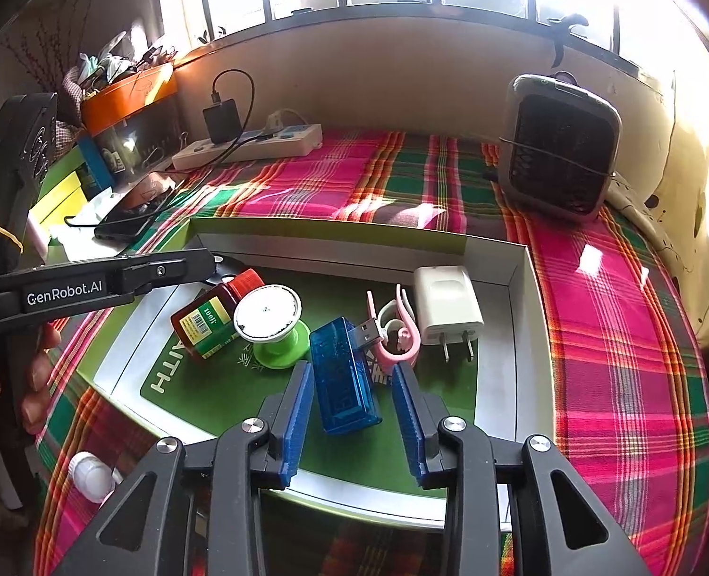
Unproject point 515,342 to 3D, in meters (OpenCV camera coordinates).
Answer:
(0.092, 0.030, 0.147)

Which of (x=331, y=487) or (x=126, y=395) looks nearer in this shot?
(x=331, y=487)

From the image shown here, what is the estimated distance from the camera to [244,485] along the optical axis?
0.173 ft

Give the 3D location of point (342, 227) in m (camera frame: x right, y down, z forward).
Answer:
(-0.007, -0.037, 0.175)

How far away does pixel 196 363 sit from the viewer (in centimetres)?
15.0

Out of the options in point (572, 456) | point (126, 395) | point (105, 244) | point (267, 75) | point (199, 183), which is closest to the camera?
point (572, 456)

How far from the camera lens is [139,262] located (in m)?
0.107

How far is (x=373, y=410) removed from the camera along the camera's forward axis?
0.376ft

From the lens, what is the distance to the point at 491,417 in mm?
120

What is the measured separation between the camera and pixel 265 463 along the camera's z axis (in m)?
0.065

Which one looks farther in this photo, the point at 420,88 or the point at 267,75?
the point at 267,75

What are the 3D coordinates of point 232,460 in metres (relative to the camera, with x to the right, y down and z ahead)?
(-0.031, 0.044, 0.060)

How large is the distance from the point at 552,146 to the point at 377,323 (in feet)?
0.731

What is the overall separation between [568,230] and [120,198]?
53.8 cm

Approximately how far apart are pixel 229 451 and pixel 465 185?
0.301 m

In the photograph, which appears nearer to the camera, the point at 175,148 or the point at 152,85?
the point at 152,85

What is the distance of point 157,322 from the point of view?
6.82 inches

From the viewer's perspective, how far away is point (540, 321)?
4.62 inches

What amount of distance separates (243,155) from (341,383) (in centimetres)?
37.0

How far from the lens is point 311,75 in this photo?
378 mm

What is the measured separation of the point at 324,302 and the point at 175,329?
0.296 feet

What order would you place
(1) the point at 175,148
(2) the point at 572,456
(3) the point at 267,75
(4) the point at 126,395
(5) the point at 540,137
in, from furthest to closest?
(1) the point at 175,148
(3) the point at 267,75
(5) the point at 540,137
(4) the point at 126,395
(2) the point at 572,456

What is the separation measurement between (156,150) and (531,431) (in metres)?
0.715
